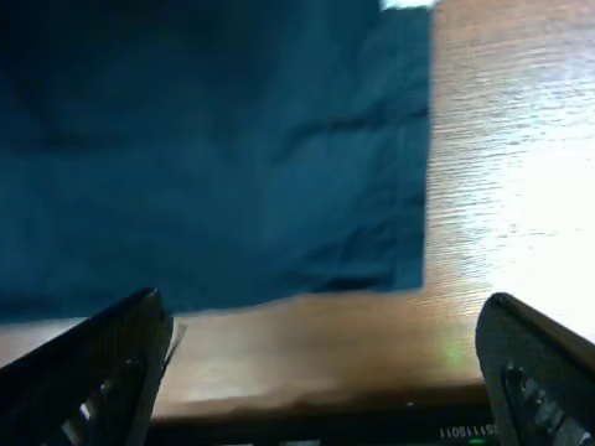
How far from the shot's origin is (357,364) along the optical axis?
10.04 inches

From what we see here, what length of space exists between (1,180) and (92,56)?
8.9cm

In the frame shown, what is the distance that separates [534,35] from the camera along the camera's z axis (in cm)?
15.2

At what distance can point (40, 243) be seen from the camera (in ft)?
0.763

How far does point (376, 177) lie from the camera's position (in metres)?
0.190

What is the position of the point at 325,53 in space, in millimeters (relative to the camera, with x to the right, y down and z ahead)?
(12, -70, 166)

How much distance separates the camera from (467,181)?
18.6 centimetres

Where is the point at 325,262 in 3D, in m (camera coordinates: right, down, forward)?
(0.016, 0.021, 0.218)

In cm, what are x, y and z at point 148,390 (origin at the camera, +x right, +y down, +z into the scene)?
(-3.3, 3.8, 9.3)

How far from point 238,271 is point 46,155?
111 millimetres

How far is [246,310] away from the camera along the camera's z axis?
0.792ft

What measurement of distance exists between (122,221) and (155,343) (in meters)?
0.142

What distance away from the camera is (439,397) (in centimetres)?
26.3

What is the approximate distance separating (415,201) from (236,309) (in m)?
0.122

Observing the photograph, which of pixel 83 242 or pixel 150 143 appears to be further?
pixel 83 242

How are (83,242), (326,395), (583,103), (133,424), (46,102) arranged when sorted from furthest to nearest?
(326,395), (83,242), (46,102), (583,103), (133,424)

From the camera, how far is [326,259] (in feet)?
0.713

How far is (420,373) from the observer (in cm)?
25.4

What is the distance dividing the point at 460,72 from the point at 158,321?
0.486 feet

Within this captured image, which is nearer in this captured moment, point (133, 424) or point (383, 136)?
point (133, 424)

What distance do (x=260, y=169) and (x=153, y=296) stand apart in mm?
113

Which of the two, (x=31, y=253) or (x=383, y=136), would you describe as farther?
(x=31, y=253)

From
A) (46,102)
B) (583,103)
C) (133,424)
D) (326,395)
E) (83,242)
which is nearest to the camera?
(133,424)
